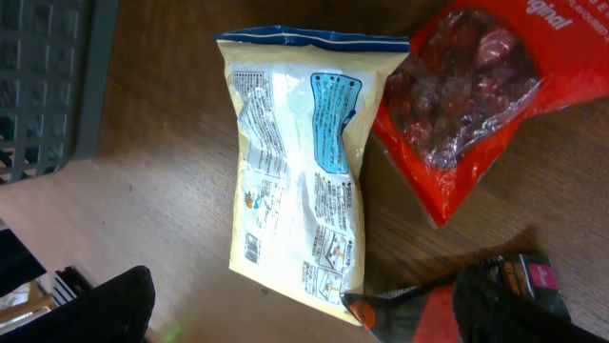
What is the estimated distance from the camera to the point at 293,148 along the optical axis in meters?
0.215

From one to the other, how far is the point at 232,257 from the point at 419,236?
0.167 m

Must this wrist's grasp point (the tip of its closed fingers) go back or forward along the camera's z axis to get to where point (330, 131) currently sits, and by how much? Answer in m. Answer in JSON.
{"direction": "forward", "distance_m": 0.090}

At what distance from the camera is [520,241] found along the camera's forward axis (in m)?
0.198

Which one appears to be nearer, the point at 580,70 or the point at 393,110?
the point at 580,70

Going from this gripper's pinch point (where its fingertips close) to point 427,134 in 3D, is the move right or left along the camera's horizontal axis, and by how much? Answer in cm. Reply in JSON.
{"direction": "right", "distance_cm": 7.4}

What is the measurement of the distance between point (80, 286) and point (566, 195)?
604 millimetres

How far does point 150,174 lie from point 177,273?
0.121 m

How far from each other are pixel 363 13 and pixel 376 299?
0.210 m

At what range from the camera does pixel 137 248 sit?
39.6 centimetres

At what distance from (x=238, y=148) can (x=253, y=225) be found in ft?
0.254

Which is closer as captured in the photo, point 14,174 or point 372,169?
point 372,169

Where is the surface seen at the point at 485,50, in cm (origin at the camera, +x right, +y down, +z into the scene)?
(9.4, -6.1, 15.7)

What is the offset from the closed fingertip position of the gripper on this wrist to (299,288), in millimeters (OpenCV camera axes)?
(-2, 61, 156)

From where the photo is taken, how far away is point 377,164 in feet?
0.768

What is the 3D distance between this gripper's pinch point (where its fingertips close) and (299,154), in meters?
0.127

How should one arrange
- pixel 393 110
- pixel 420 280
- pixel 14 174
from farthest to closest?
pixel 14 174, pixel 420 280, pixel 393 110

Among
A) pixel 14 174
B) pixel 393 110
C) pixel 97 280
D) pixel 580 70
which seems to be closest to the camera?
pixel 580 70

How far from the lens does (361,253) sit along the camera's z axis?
0.222m

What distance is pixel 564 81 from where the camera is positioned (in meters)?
0.136

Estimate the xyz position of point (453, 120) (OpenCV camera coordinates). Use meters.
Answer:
(0.084, -0.028, 0.170)

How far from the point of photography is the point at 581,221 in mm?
182

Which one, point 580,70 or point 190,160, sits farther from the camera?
point 190,160

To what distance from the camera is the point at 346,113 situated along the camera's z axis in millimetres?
178

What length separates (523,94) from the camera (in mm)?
143

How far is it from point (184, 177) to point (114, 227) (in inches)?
6.38

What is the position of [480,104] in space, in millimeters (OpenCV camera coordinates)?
(92, -34, 159)
